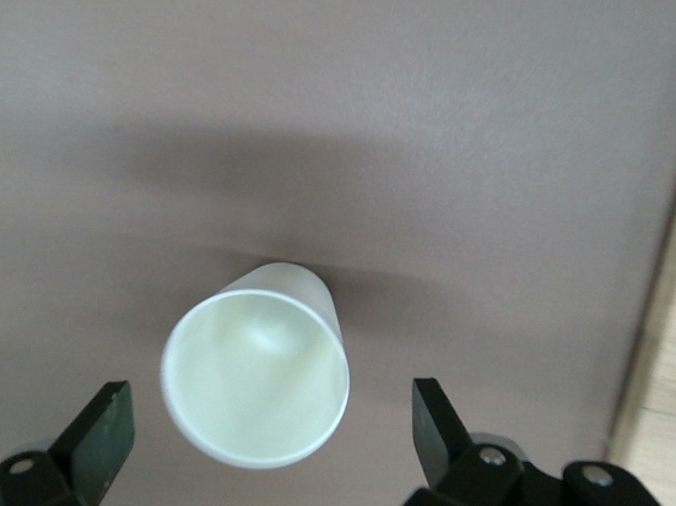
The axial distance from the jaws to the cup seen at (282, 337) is 3.7 in.
